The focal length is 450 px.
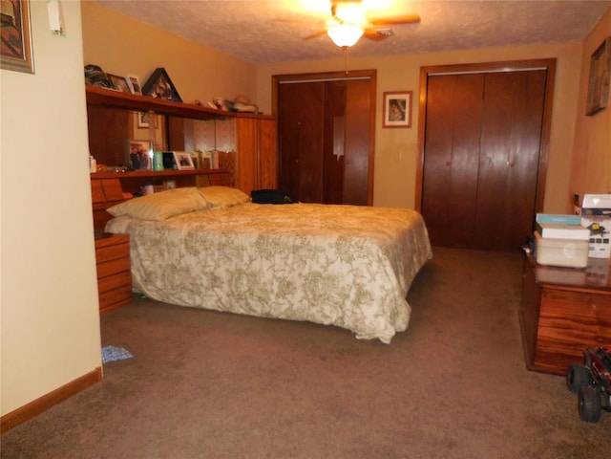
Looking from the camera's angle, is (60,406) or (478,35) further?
(478,35)

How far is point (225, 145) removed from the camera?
201 inches

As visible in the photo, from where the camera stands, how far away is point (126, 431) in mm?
1849

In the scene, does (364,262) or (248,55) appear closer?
(364,262)

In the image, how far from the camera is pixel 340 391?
2172mm

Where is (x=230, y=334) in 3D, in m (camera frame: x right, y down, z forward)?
(-0.48, 0.66, 2.87)

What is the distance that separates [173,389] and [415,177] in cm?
432

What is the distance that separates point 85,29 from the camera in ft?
12.1

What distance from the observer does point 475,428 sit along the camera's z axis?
1880 millimetres

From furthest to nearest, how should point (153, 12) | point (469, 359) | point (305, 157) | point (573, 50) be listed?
point (305, 157) > point (573, 50) > point (153, 12) > point (469, 359)

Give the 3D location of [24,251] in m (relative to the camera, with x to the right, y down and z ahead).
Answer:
(-1.14, 0.09, 1.84)

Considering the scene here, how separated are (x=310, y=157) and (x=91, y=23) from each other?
10.1ft

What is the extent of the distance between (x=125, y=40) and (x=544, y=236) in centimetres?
379

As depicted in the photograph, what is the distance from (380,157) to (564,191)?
7.07 feet

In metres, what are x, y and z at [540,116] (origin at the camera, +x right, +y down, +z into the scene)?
(2.68, -1.29, 5.14)

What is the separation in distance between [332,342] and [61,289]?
150 centimetres

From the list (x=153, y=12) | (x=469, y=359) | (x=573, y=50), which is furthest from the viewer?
(x=573, y=50)

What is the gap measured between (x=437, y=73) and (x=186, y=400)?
480 cm

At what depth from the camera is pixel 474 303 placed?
350cm

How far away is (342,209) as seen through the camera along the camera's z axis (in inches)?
165

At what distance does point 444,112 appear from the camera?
5492 mm

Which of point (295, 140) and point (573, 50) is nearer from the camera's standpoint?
point (573, 50)

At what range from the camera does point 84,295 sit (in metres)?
2.14
